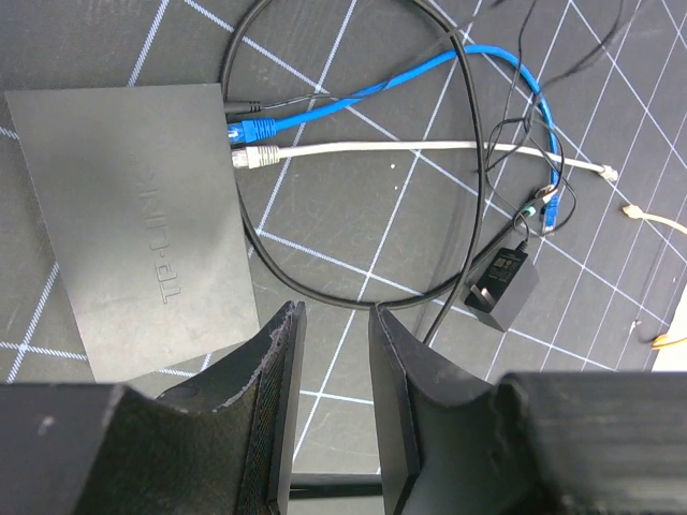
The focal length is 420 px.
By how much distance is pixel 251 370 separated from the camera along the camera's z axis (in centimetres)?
8.6

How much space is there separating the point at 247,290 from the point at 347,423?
177 millimetres

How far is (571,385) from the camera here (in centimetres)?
3.4

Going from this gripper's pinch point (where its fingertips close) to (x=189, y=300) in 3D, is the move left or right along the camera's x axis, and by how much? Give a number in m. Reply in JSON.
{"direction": "left", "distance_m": 0.089}

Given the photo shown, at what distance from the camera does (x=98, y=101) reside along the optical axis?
0.206 metres

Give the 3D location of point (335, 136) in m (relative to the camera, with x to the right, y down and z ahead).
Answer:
(-0.007, -0.090, 0.307)

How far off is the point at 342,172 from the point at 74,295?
0.627 feet

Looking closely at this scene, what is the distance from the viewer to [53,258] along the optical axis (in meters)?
0.231

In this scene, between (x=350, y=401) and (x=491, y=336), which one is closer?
(x=350, y=401)

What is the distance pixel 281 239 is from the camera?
303 millimetres

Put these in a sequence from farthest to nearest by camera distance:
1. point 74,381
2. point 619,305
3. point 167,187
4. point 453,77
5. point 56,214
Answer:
point 619,305, point 453,77, point 74,381, point 167,187, point 56,214

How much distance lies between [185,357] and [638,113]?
23.10 inches

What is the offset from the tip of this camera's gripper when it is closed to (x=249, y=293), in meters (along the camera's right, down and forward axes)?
(-0.058, 0.003, 0.122)

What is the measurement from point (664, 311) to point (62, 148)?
855mm

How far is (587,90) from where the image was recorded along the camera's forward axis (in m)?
0.456

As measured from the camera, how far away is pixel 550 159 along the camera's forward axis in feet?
1.459

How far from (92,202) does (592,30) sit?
19.51 inches

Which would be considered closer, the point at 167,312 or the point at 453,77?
the point at 167,312

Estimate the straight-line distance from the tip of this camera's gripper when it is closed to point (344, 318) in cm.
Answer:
20.1

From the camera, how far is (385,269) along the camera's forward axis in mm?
360

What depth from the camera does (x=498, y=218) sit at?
42.4cm

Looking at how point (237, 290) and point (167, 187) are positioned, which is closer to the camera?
point (167, 187)

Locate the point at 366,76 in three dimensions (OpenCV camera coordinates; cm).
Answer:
(1.6, -13.5, 31.0)

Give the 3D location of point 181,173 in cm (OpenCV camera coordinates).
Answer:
(-9.1, -4.8, 23.4)

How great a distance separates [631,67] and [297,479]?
0.577 metres

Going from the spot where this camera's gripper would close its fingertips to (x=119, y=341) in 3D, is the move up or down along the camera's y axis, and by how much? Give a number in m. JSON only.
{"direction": "down", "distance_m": 0.028}

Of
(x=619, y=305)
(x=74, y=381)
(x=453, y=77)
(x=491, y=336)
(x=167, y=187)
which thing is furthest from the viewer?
(x=619, y=305)
